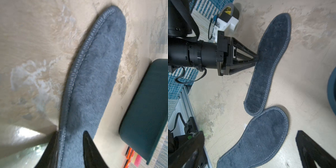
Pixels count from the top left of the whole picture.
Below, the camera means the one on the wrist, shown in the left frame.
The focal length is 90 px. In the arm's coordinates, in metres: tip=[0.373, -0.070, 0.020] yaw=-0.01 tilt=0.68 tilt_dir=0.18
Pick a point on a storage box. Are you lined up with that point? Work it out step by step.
Storage box: pixel (152, 104)
Going straight down, the gripper lands at: (71, 134)
Gap right in the image ≈ 0.190 m
Gap up in the image ≈ -0.029 m, ignoring height (the point only appears above the landing spot because of the viewpoint)
Image right, in the arm's axes = (cos(yaw), sin(yaw)) = (cos(-0.01), sin(-0.01)) = (1.000, -0.010)
Image up, in the arm's axes = (-sin(yaw), cos(yaw)) = (0.010, 1.000)
Move = gap right · image right + gap up · image up = 0.190 · (1.000, -0.010) + (-0.029) · (0.010, 1.000) = (0.190, -0.031) m
Goal = tip + move = (0.373, -0.070) + (0.190, -0.031) = (0.563, -0.101) m
Length of the move = √(0.190² + (-0.031)²) = 0.193 m
Lined up (within 0.02 m)? 0.193 ≥ 0.02, so no
